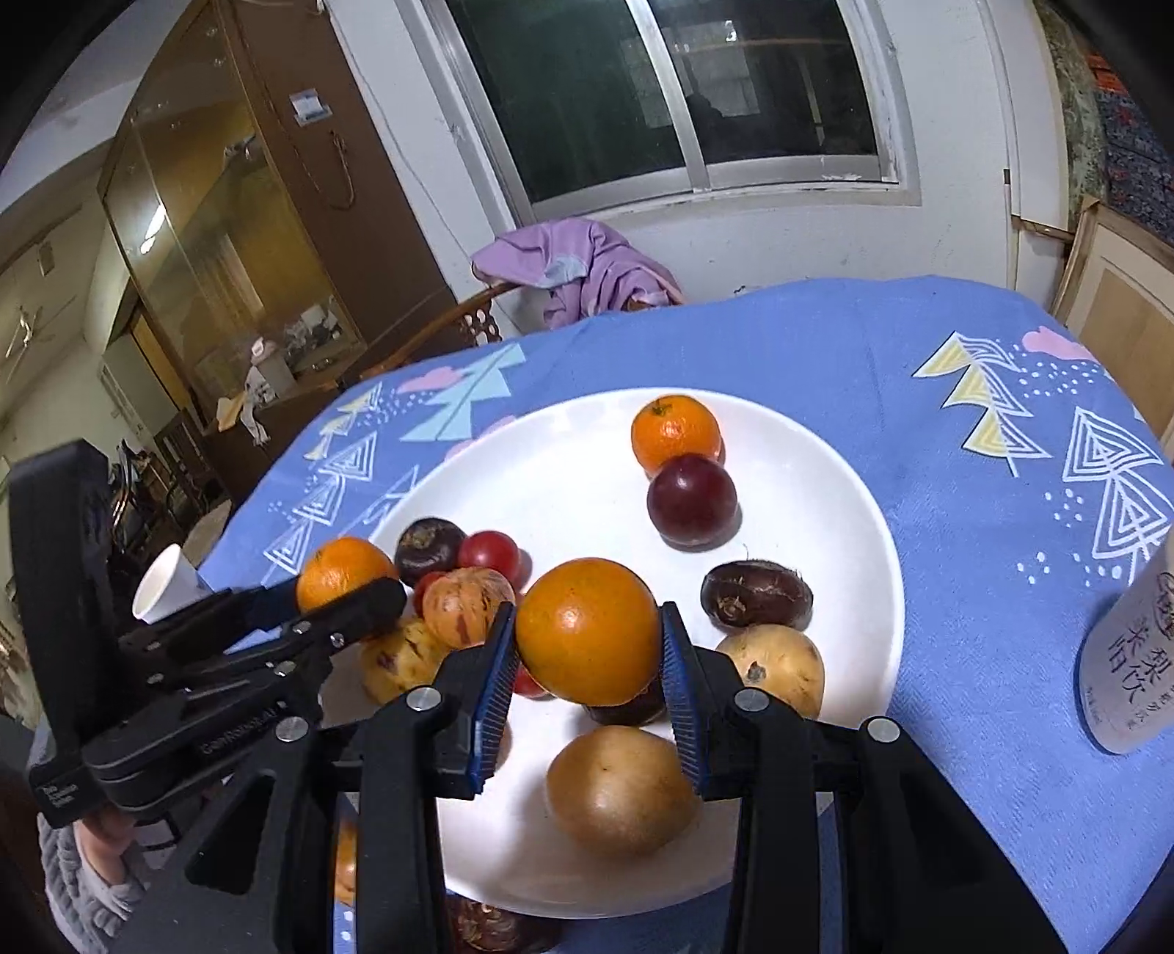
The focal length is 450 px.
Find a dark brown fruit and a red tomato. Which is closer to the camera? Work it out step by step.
Dark brown fruit: pixel (743, 591), depth ~ 14.2 cm
Red tomato: pixel (491, 551), depth ~ 20.6 cm
Comparison: 14.2 < 20.6
Closer: dark brown fruit
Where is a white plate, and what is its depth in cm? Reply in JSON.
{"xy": [556, 478], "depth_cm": 26.3}
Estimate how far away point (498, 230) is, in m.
1.142
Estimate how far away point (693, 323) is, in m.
0.359
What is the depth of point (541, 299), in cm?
122.8
